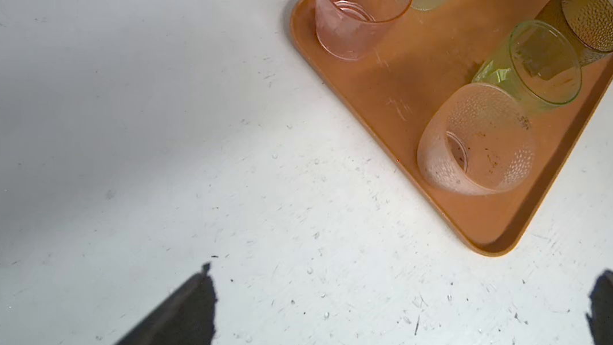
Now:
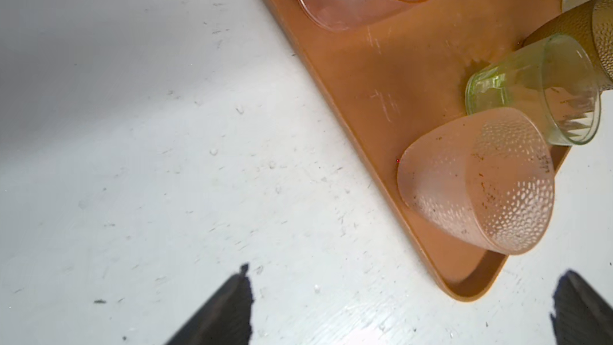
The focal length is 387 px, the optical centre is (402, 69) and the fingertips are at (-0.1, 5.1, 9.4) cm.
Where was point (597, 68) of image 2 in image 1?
[575, 41]
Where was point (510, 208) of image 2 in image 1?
[509, 166]
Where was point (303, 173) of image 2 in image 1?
[340, 166]
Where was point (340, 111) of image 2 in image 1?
[363, 118]
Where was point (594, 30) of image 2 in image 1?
[565, 11]
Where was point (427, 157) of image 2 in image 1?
[428, 139]
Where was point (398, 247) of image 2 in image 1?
[426, 217]
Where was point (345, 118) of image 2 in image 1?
[367, 123]
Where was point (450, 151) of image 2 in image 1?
[438, 128]
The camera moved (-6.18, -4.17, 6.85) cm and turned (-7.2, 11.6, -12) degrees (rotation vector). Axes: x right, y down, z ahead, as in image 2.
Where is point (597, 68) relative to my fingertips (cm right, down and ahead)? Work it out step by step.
Same point in image 1: (575, 41)
Lens distortion: small
Without the rotation = (575, 41) rotated by (7.2, -11.6, 12) degrees = (496, 22)
Shift in x = 496 - 597 = -101 px
Pixels from centre = 496 - 402 = 94 px
Depth = (focal length * move right - pixels from centre * move ahead) / shift = (387 * (-6.18) - 94 * 6.85) / (-101) = (-2391.66 - 643.9) / (-101) = -3035.56 / (-101) = 30.1 cm
Right of the camera = (x - centre x) * depth / focal length = (597 - 402) * 30.1 / 387 = 15.2 cm
Down from the camera = (y - centre y) * depth / focal length = (68 - 69) * 30.1 / 387 = -0.1 cm
From the fingertips = (right, down, depth) - fingertips = (15.2, -0.1, 30.1) - (-0.1, 5.1, 9.4) = (15.3, -5.2, 20.7) cm
Between the fingers? no
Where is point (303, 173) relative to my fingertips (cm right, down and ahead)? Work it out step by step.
Same point in image 1: (340, 166)
Lens distortion: small
Without the rotation = (340, 166) rotated by (7.2, -11.6, 12) degrees = (244, 96)
Shift in y = 96 - 173 = -77 px
Pixels from centre = 96 - 69 = 27 px
Depth = (focal length * move down - pixels from centre * move ahead) / shift = (387 * (-4.17) - 27 * 6.85) / (-77) = (-1613.79 - 184.95) / (-77) = -1798.74 / (-77) = 23.4 cm
Right of the camera ≈ -6.0 cm
Down from the camera ≈ 5.9 cm
From the fingertips = (right, down, depth) - fingertips = (-6.0, 5.9, 23.4) - (-0.1, 5.1, 9.4) = (-5.9, 0.8, 14.0) cm
Between the fingers? no
